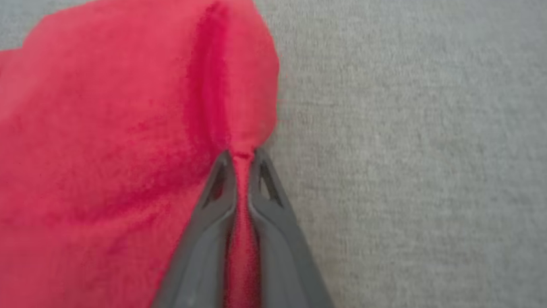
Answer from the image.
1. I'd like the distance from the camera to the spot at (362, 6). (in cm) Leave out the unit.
16
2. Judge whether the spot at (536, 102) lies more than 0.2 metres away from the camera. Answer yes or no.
No.
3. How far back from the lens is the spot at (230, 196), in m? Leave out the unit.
0.08
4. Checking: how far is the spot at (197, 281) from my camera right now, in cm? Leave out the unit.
6
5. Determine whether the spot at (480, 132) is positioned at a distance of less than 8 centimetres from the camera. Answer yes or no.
No.
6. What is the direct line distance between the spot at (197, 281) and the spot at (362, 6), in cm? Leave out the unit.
15
